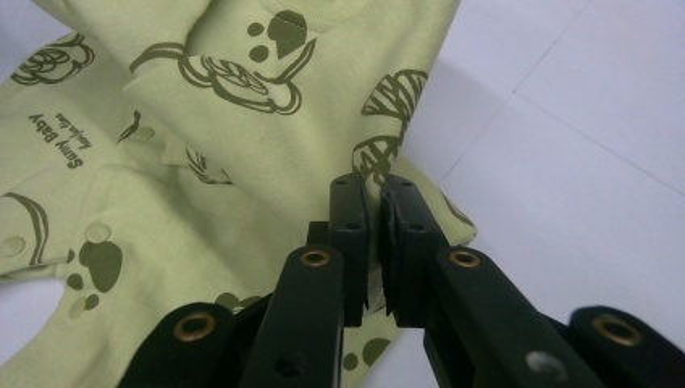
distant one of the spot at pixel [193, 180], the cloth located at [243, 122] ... the spot at pixel [193, 180]
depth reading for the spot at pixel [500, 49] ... 22.3 cm
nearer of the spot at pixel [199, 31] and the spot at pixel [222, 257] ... the spot at pixel [199, 31]
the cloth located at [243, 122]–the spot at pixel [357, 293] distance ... 6.8 cm
